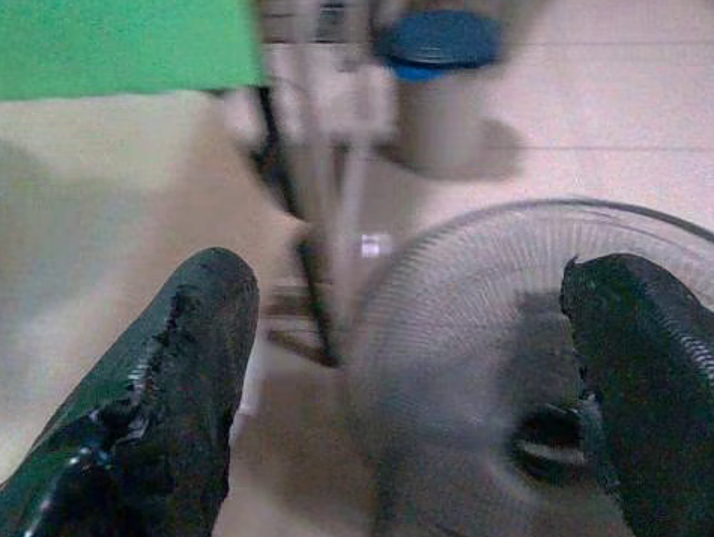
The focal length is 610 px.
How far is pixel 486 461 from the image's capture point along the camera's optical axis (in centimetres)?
56.4

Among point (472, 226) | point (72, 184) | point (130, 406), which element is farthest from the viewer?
point (472, 226)

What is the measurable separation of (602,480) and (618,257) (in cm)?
3.2

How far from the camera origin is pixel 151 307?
79mm

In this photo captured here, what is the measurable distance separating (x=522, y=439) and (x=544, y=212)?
0.665 feet

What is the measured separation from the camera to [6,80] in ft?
1.122

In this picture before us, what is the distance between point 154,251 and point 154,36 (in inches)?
4.78

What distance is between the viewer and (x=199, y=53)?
0.320 metres

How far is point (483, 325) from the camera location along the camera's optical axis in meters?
0.573

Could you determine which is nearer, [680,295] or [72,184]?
[680,295]

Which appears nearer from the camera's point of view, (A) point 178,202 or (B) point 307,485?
(A) point 178,202

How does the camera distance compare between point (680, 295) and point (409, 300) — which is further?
point (409, 300)

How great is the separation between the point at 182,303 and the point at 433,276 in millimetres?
488

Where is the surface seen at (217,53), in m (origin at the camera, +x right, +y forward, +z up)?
(-0.075, 0.320, 0.115)

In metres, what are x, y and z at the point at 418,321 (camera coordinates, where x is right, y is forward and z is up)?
(0.058, 0.577, -0.049)

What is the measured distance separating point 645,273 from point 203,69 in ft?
0.962

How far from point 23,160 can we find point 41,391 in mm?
146

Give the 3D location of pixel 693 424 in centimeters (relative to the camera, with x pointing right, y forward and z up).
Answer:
(3.6, 6.5, -1.7)

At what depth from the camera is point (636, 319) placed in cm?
7.7

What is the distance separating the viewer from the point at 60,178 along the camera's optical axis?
0.288 metres

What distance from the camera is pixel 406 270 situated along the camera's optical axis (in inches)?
21.84

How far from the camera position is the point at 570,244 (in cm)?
51.5

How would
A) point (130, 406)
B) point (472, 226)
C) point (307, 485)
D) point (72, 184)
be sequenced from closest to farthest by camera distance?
point (130, 406) → point (72, 184) → point (472, 226) → point (307, 485)
